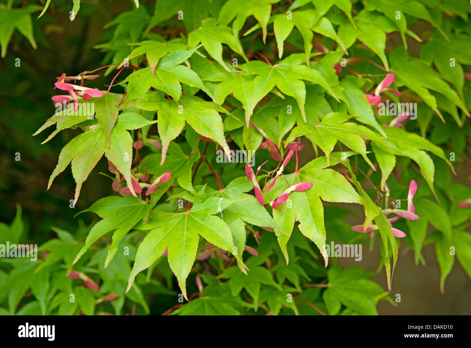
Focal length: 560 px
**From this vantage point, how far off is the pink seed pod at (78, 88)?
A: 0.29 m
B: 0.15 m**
A

